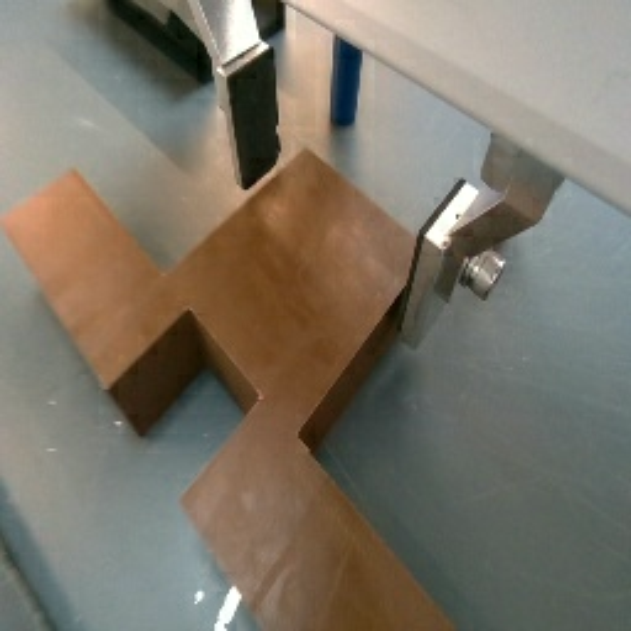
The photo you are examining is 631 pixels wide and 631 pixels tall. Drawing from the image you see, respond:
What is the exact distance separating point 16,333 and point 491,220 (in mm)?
174

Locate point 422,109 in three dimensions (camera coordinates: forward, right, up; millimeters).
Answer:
(220, 66, 88)

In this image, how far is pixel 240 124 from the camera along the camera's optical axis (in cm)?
15.2

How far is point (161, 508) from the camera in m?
0.13

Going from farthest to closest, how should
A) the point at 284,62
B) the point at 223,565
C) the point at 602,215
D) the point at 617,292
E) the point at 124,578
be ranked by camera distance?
the point at 284,62
the point at 602,215
the point at 617,292
the point at 124,578
the point at 223,565

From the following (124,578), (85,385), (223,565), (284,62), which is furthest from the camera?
(284,62)

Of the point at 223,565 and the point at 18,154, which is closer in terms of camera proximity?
the point at 223,565

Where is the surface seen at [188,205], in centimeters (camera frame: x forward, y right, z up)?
(18.3, -5.7, 3.9)

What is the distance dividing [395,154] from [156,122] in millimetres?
130

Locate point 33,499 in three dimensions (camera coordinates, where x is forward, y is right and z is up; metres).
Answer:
(0.126, -0.091, -0.046)

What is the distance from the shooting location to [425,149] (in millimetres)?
205

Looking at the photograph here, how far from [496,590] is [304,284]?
0.09 m

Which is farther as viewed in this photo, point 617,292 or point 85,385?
point 617,292

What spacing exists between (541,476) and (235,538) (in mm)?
107

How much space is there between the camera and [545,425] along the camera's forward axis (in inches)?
5.56

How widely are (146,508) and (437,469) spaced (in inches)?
3.89

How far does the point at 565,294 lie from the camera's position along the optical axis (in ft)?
0.55

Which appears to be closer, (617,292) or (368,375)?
(368,375)

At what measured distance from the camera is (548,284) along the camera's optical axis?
0.555 feet

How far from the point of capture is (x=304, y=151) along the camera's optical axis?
15.7 cm

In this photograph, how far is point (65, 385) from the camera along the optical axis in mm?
143

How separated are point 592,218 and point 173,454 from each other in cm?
20.8

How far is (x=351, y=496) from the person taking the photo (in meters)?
0.13
